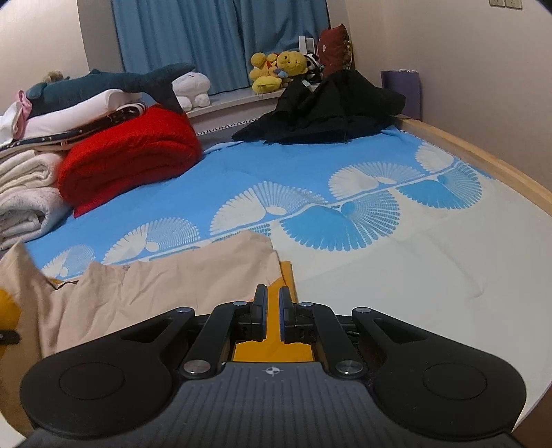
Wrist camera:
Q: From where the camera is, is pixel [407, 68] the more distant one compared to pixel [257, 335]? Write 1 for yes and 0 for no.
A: 1
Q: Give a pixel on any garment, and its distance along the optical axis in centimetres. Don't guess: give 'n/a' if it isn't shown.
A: [166, 283], 34.9 cm
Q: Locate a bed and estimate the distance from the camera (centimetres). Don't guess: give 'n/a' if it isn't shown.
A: [397, 276], 37.9 cm
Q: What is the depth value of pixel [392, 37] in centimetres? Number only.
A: 106.6
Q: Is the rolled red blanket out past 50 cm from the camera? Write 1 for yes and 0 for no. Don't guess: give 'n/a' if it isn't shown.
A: 1
